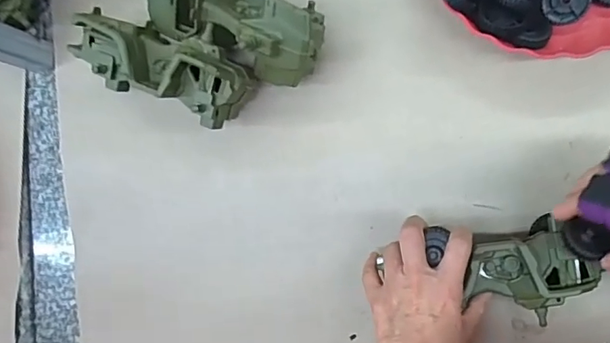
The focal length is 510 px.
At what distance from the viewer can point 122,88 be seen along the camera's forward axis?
559mm

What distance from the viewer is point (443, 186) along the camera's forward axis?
0.50 meters

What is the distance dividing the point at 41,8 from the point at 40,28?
2.3 centimetres

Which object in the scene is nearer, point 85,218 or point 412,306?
point 412,306

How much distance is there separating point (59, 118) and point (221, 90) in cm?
23.1

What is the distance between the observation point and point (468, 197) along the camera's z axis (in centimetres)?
48.8

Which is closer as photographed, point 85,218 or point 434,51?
point 434,51

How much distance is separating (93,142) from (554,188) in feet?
1.58

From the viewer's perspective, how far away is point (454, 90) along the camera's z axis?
19.35 inches

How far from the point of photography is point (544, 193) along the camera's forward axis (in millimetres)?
465

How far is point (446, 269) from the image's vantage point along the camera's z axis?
39.7 cm

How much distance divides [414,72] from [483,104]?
2.91 inches

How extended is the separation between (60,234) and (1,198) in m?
0.12

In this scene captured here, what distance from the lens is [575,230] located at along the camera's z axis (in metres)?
0.38

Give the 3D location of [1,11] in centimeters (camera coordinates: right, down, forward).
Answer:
(-31.1, -16.4, 59.3)

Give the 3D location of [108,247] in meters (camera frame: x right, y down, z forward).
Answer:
(-0.215, 0.087, 0.600)

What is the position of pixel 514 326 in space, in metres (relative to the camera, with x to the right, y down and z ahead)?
(0.204, 0.150, 0.466)

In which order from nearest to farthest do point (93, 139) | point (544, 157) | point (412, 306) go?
point (412, 306) → point (544, 157) → point (93, 139)

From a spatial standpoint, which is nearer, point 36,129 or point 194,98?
point 194,98

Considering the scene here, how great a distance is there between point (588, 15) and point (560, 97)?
0.08 meters

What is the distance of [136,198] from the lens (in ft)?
1.95

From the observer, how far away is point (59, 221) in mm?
618

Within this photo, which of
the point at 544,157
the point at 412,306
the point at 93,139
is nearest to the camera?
the point at 412,306
